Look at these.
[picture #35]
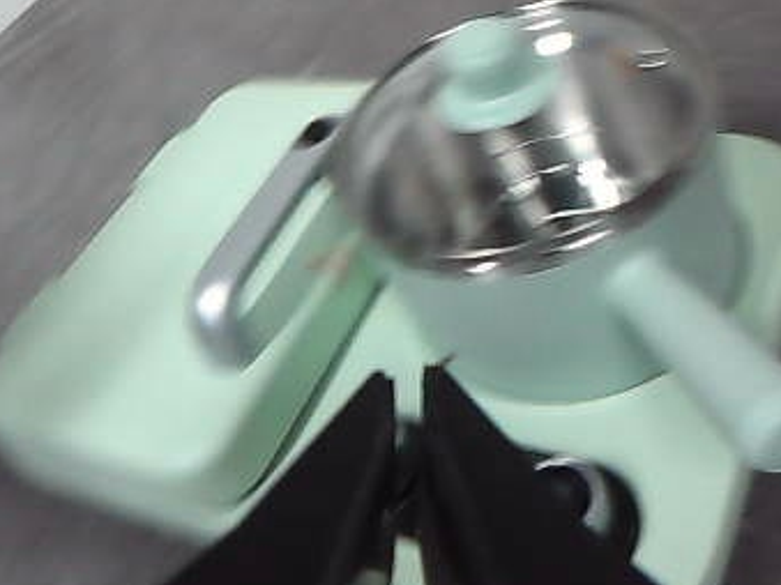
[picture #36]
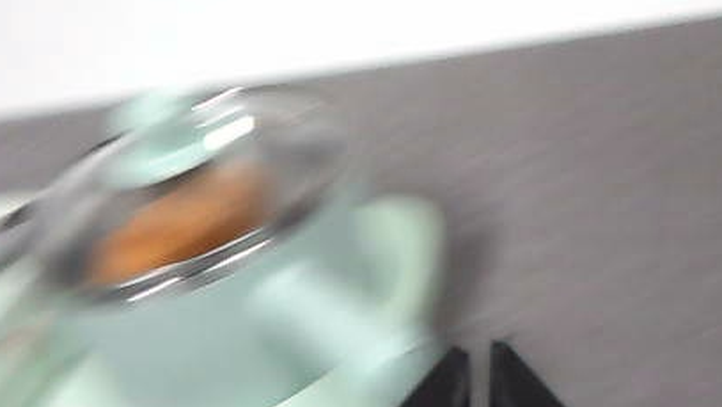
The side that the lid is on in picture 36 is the left.
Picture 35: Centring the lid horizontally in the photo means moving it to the left.
